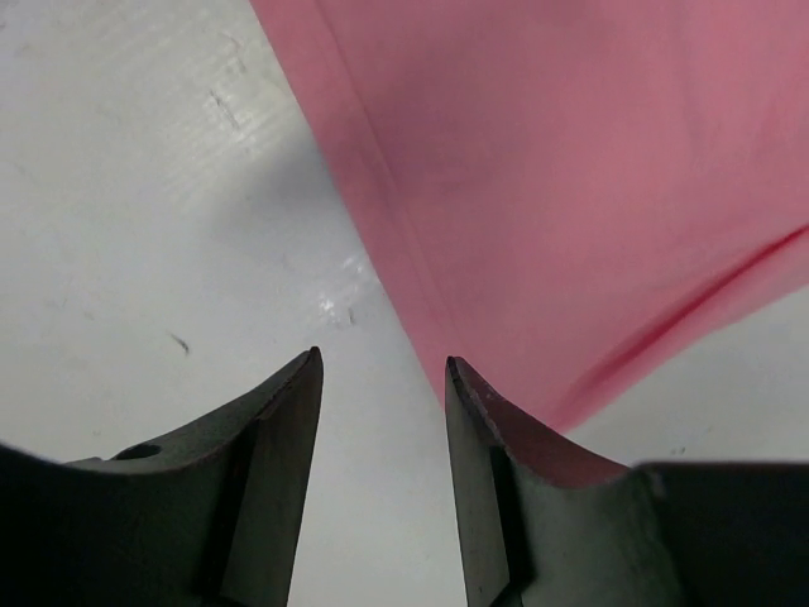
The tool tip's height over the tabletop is 8.0 centimetres.
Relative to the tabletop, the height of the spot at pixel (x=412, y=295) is 0.0 centimetres.
